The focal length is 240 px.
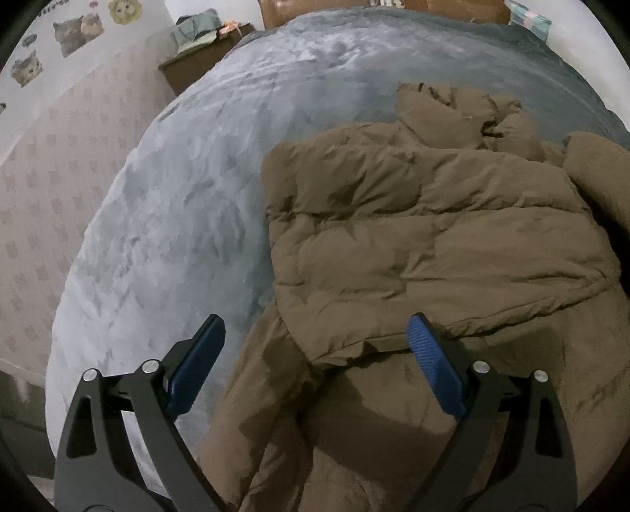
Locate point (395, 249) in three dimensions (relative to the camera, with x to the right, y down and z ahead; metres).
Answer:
(0.059, -0.003, 0.163)

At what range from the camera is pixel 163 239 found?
256 mm

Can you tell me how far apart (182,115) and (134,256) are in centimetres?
38.3

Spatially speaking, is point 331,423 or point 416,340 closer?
point 416,340

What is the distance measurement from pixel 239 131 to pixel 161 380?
0.360 metres

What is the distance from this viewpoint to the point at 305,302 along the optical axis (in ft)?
0.546

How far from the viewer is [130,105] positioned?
97.4 centimetres

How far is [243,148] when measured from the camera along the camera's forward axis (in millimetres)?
305

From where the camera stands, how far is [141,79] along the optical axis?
97.9 centimetres

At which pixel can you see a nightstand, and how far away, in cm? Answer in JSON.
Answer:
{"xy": [197, 67], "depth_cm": 109.9}

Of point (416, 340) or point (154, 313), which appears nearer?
point (416, 340)

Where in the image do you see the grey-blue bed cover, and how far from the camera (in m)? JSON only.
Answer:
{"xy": [177, 236], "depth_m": 0.253}

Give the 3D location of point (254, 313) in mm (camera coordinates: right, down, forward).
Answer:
(-47, 49, 191)

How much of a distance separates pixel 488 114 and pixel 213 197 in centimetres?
36.2

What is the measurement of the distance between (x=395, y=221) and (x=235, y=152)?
0.242 m

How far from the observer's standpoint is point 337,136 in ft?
0.749

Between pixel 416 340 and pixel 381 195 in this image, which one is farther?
pixel 381 195

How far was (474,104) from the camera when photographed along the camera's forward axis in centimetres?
21.4

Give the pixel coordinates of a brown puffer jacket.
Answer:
[433, 244]

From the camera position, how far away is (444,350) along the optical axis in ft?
0.245
